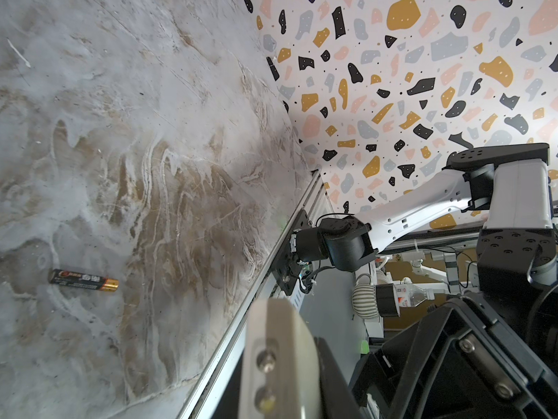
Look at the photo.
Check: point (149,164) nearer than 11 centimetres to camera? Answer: no
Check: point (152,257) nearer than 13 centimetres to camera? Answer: no
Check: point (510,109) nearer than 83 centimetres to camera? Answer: yes
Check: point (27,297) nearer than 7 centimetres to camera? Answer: no
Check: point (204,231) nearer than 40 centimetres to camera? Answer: yes
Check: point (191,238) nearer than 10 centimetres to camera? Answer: no
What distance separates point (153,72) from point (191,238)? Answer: around 19.3 centimetres
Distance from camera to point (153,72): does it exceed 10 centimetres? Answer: yes
